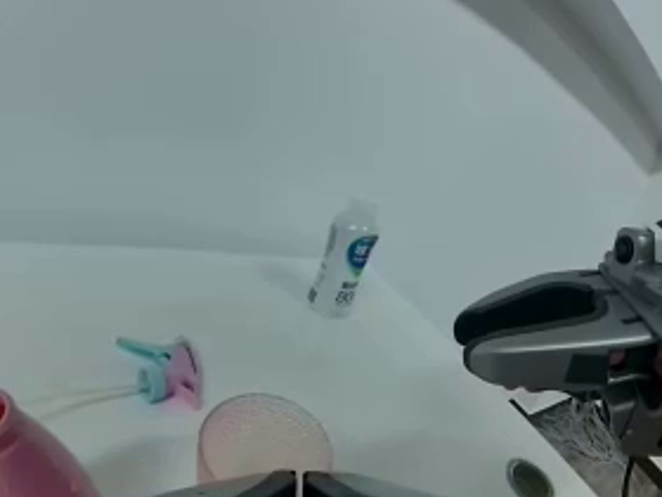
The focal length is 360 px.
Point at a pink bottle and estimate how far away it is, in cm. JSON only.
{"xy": [17, 479], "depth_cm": 11.4}
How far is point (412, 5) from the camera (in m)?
0.527
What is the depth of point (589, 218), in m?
1.084
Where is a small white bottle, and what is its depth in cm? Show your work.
Pixel: (353, 230)
Endpoints: (327, 312), (364, 202)
Apparent size = √((364 - 327)² + (312 - 202)²) = 116 px
Physical size ≈ 16.5 cm
Depth = focal length · physical size / apparent size = 360 · 16.5 / 116 = 51.2 cm
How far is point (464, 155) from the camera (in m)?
0.742
